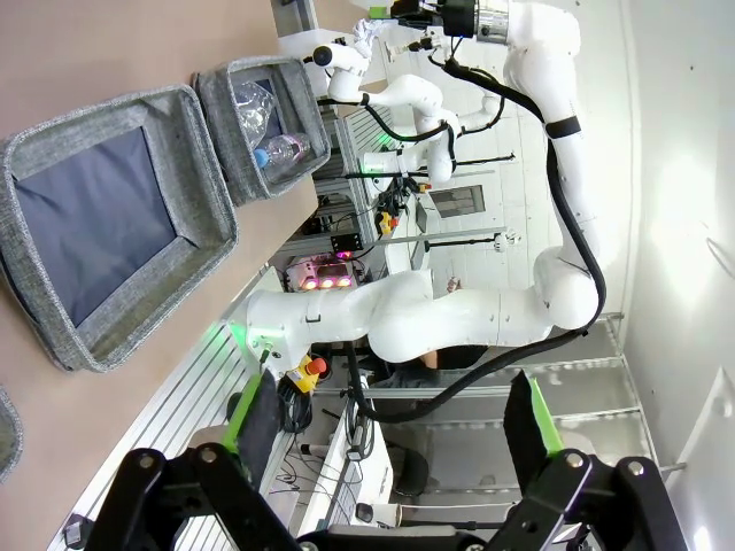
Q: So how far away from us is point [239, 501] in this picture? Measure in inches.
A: 3.2 inches
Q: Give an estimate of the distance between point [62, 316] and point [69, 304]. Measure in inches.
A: 3.6 inches
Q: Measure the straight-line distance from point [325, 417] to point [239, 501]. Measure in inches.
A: 45.1 inches
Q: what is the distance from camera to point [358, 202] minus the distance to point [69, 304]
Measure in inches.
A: 59.9 inches
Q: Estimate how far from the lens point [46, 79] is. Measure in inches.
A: 11.7 inches
